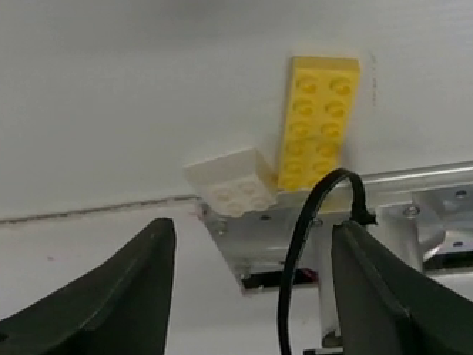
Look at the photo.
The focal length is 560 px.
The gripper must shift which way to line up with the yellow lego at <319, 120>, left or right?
right
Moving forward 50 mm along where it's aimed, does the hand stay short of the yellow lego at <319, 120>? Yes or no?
yes
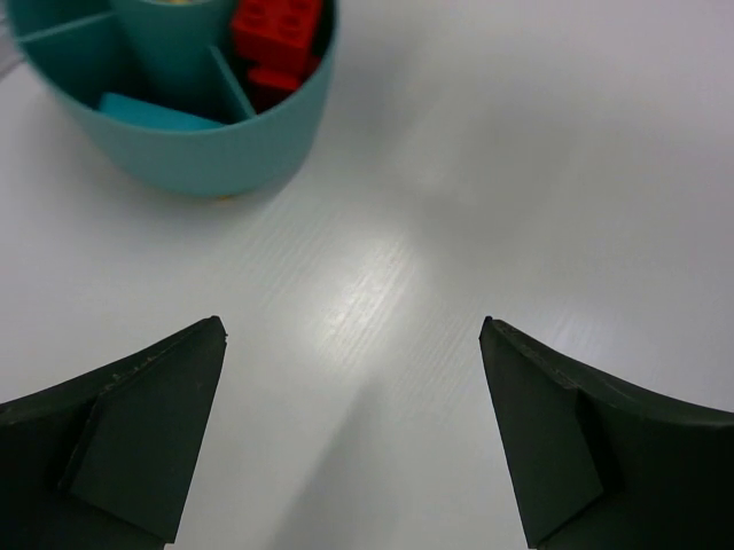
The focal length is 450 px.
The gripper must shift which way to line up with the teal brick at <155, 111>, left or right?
left
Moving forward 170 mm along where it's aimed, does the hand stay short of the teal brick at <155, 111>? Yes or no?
no
